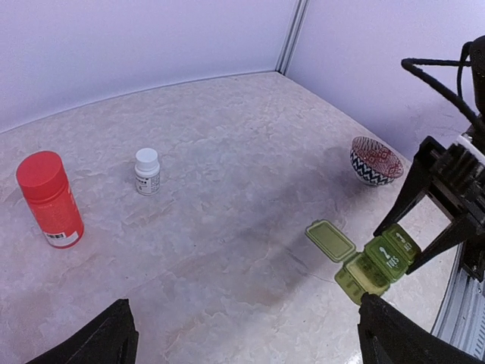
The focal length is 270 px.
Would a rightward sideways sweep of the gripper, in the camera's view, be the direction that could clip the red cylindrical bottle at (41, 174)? No
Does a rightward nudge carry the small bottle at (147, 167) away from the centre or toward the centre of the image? Toward the centre
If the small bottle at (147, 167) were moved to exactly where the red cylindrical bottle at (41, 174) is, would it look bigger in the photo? Yes
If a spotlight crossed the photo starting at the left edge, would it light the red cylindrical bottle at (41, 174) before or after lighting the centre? Before
